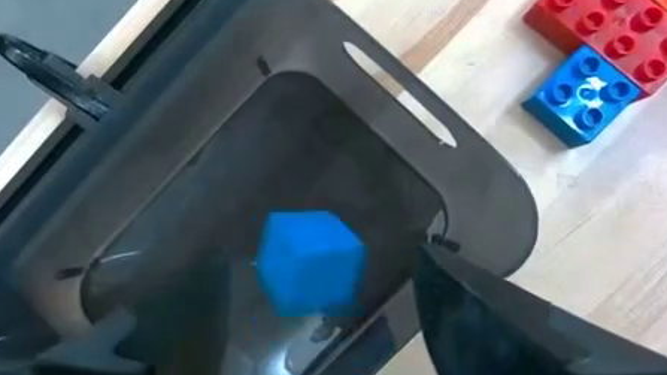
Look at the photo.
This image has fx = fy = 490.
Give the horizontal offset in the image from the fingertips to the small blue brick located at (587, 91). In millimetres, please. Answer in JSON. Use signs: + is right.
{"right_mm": 123}
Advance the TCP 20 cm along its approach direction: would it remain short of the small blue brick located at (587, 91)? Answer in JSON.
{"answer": false}
